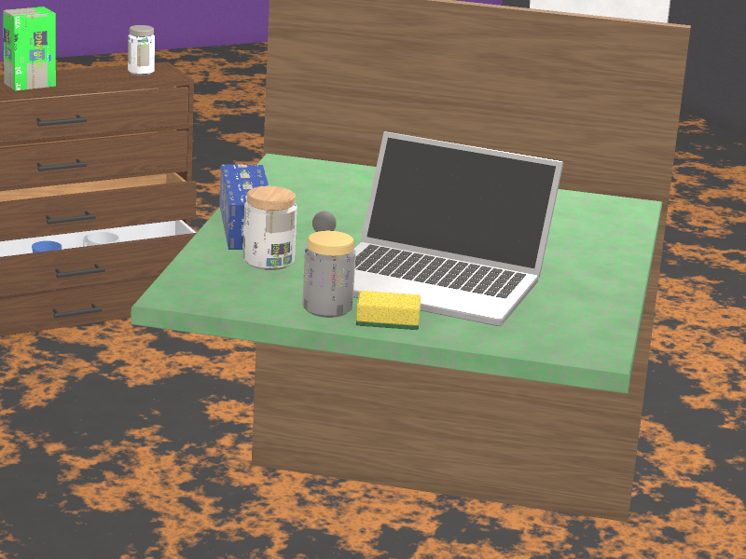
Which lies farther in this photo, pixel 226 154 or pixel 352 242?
pixel 226 154

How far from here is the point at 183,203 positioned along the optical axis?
4286mm

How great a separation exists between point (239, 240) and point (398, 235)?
0.839 ft

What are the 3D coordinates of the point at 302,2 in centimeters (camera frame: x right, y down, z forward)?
(-12.7, -50.0, 330.0)

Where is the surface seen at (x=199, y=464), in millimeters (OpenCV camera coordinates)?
(-347, 369, 3655)

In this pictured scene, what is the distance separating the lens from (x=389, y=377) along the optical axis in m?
3.53

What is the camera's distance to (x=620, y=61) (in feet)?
10.56

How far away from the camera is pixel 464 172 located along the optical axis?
292.3 cm

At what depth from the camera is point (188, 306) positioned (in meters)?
2.70

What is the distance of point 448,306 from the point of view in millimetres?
2734

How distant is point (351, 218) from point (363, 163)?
31.1cm

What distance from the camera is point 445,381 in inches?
138.26

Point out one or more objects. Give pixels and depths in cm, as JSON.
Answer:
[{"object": "jar", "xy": [269, 227], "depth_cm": 282.4}, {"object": "ball", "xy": [324, 222], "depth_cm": 299.0}]

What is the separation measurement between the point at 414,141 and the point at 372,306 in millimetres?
398

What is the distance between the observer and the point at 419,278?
9.280ft

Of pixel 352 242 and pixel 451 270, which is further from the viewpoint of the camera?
pixel 451 270

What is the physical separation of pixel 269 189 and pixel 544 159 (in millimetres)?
434

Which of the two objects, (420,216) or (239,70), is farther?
(239,70)
